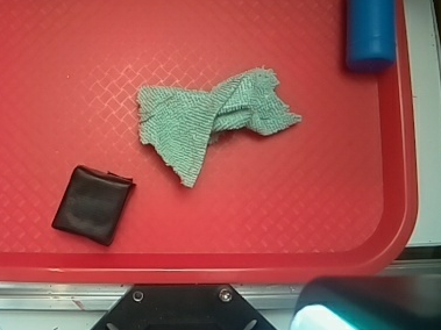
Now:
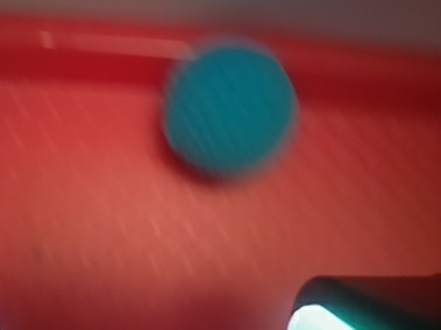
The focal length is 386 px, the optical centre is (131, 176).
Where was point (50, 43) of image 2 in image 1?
out of view
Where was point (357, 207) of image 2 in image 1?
out of view
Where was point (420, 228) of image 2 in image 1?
out of view
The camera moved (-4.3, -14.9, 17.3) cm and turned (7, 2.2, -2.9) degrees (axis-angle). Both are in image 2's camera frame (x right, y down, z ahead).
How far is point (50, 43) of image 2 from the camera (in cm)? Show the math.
Match in image 1: out of view, so can't triangulate
Estimated depth ≈ 14.6 cm
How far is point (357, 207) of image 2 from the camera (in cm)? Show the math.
Match in image 1: out of view, so can't triangulate
Estimated depth ≈ 14.5 cm
